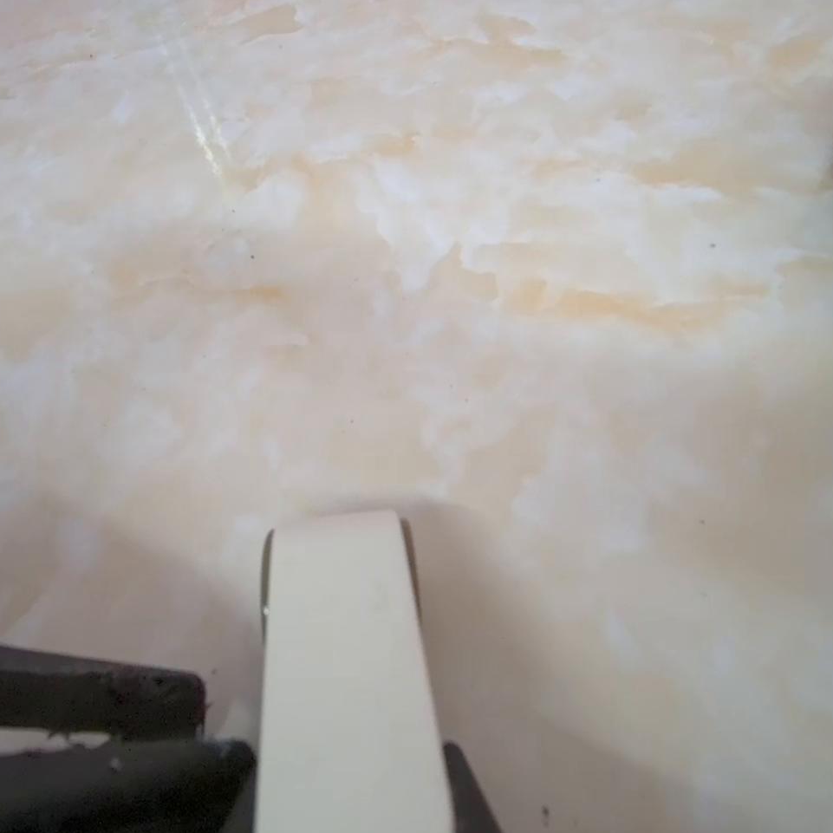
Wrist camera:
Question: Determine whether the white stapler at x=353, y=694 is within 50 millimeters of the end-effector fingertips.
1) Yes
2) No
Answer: 1

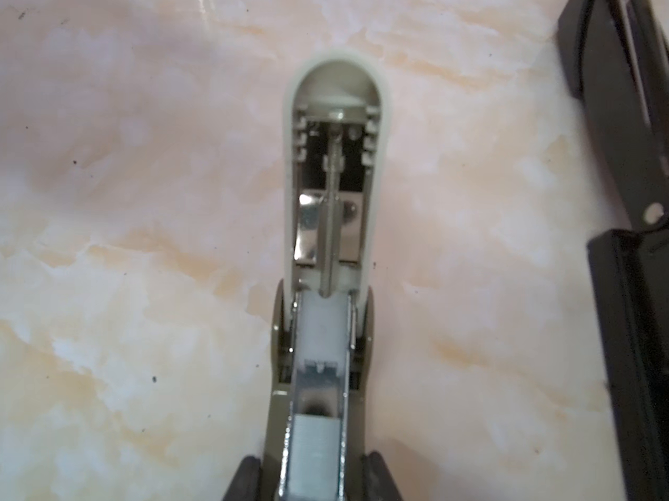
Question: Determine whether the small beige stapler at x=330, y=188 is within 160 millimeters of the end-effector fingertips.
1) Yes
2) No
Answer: 1

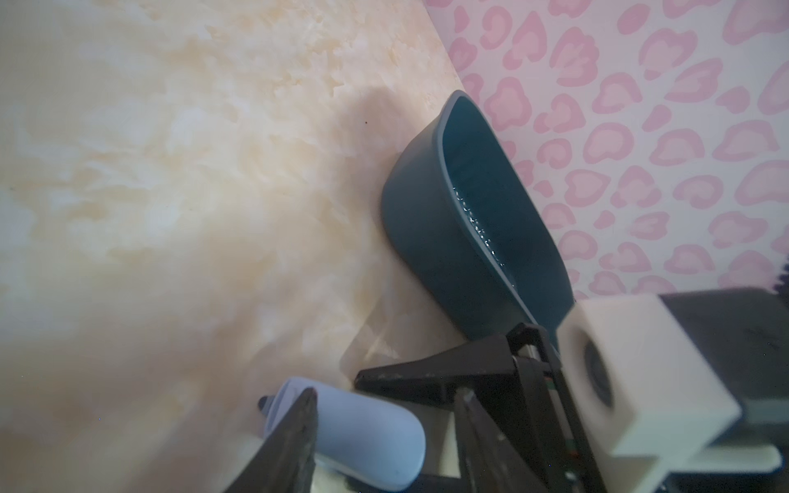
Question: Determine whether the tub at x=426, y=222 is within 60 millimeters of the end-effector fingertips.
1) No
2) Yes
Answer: 1

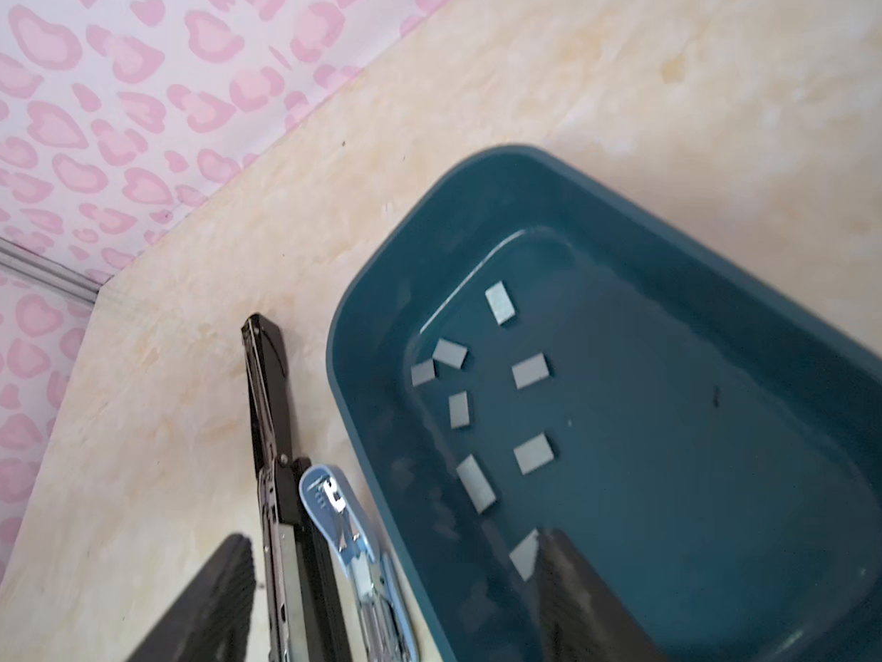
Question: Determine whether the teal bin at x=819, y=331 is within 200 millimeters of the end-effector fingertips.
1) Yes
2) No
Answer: 1

